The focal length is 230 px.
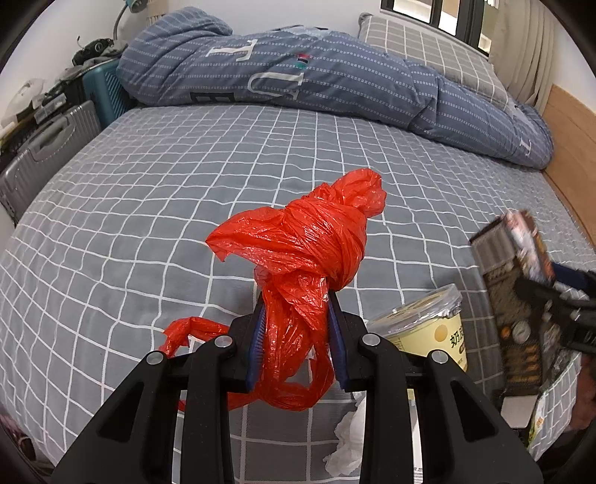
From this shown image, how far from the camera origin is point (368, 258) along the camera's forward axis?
24.3 centimetres

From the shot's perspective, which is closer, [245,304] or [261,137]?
[245,304]

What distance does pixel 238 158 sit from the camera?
36.9 centimetres

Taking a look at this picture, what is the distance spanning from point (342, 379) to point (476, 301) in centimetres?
25.4

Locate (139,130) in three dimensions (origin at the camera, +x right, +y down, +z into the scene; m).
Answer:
(-0.435, -0.319, 0.469)

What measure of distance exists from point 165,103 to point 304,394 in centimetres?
86.2

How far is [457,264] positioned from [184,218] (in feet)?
1.171

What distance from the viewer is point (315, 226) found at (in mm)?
107

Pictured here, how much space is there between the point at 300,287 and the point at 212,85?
68.8 centimetres

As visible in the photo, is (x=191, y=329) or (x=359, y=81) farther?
(x=359, y=81)

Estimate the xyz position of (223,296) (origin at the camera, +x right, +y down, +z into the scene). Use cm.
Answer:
(-6.7, 4.8, 20.2)

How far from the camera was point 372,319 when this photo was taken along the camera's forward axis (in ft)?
0.645

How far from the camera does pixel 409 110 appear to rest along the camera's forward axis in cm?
49.8

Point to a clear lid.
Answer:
(423, 305)

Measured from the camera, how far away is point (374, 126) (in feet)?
1.768

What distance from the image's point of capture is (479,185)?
427 mm

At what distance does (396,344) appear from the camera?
130mm

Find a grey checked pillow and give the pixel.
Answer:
(428, 48)

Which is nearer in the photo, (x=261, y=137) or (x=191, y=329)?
(x=191, y=329)
